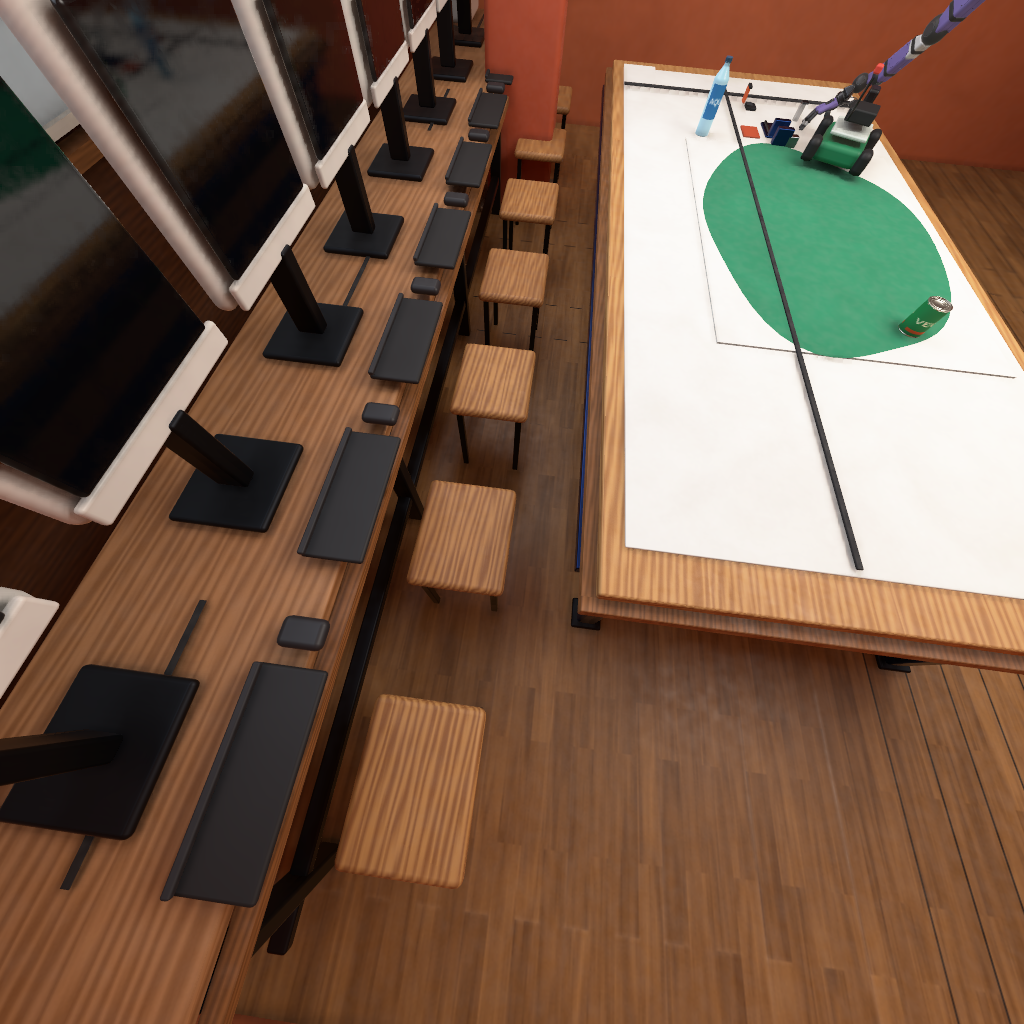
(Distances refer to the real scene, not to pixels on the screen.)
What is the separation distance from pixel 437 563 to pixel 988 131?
22.058ft

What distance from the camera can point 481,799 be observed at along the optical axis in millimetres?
1466

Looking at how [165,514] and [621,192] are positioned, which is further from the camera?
[621,192]

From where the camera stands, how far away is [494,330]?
2.588 meters

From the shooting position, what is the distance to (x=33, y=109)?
1.246m

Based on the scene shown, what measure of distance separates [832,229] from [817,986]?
10.172 ft

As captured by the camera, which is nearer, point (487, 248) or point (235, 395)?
point (235, 395)

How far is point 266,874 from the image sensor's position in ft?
2.721

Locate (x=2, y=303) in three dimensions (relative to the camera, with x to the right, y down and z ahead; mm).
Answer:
(-802, -328, 581)

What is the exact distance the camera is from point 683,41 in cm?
337.5

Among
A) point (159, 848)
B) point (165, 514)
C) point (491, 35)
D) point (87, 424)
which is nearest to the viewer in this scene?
point (87, 424)

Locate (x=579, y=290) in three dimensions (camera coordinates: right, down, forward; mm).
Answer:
(512, -1680, 2801)

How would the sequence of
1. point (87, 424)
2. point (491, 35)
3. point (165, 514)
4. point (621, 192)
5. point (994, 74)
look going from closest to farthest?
1. point (87, 424)
2. point (165, 514)
3. point (621, 192)
4. point (491, 35)
5. point (994, 74)

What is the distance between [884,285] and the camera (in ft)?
5.328

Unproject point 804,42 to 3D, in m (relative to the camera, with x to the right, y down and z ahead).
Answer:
(2.611, -4.191, 3.296)

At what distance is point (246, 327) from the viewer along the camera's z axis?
147.7cm

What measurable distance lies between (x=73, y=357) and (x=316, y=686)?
0.814 m

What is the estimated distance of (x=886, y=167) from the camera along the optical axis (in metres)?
2.083

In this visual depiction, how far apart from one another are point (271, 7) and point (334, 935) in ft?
9.422

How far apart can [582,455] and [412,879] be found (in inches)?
53.05

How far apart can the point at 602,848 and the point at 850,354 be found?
83.99 inches

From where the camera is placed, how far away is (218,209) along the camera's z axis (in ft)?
3.044

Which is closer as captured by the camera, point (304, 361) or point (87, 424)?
point (87, 424)
